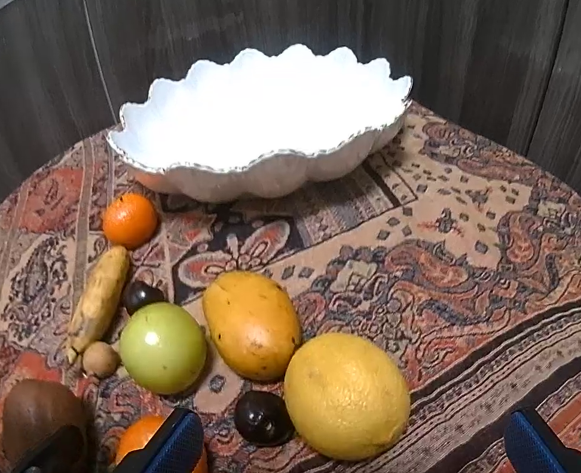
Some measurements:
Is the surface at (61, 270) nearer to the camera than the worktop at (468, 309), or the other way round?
the worktop at (468, 309)
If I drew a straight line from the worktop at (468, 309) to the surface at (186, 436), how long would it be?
183 millimeters
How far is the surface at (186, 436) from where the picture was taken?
95 millimeters
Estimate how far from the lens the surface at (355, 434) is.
127 millimeters
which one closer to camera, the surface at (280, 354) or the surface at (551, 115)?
the surface at (280, 354)
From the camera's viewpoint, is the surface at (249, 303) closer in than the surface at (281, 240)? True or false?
true
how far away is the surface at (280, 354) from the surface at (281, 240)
111 millimeters
